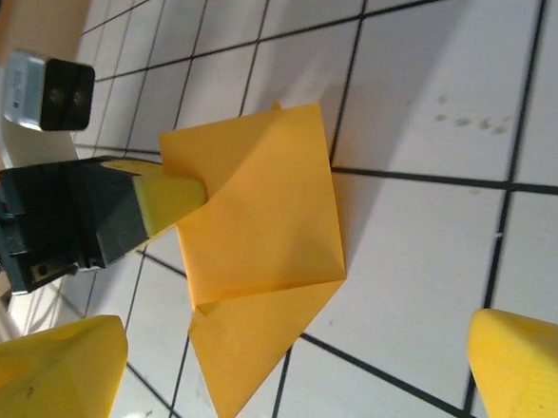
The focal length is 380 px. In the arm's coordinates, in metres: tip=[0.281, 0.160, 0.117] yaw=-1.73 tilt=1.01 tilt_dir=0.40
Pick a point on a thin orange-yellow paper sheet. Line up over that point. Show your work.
Thin orange-yellow paper sheet: at (261, 244)
Going straight down, the gripper lands at: (446, 326)
Offset right in the image ≈ -0.087 m
Offset up in the image ≈ 0.047 m
Image right, in the arm's axes = (cos(yaw), sin(yaw)) = (cos(-1.73), sin(-1.73)) = (-0.159, -0.987)
Image up, in the arm's axes = (-sin(yaw), cos(yaw)) = (0.987, -0.159)
Move = offset right * image right + offset up * image up = -0.087 * (-0.159, -0.987) + 0.047 * (0.987, -0.159) = (0.060, 0.078) m
New position = tip + move = (0.281, 0.160) + (0.060, 0.078) = (0.341, 0.238) m
Distance to move = sqrt(0.060^2 + 0.078^2) = 0.098 m
Lined up to begin with (within 0.02 m)? 0.098 >= 0.02, so no
